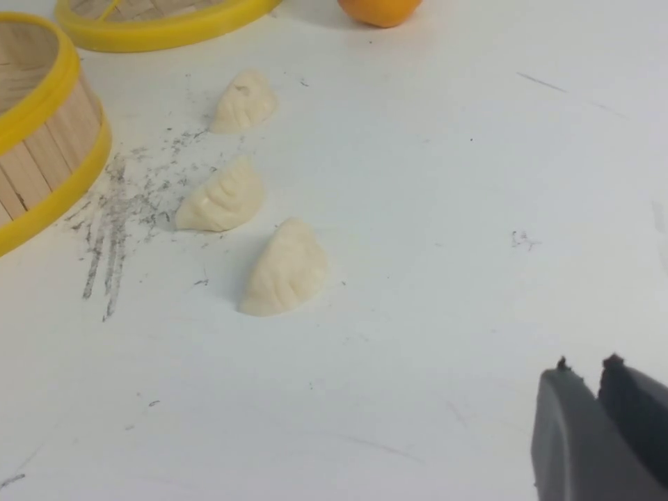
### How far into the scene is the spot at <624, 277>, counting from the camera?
28.6 cm.

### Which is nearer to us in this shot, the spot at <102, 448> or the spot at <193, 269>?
The spot at <102, 448>.

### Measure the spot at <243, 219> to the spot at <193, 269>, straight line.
4.2 cm.

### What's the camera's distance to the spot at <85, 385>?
28.5 cm.

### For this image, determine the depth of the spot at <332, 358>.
27.7 cm.

